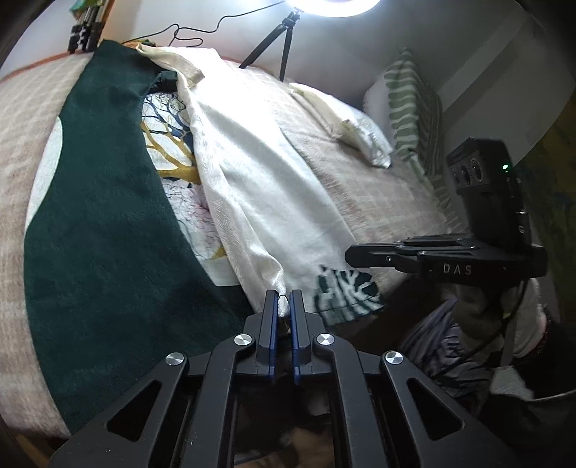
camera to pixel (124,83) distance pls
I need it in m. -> Around 0.152 metres.
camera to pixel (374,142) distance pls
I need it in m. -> Around 0.379 metres.
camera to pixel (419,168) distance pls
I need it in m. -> Around 0.605 metres.
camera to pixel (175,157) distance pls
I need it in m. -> Around 0.145 metres.
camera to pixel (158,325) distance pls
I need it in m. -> Around 0.085 metres.
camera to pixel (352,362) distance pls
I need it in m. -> Around 0.063 metres.
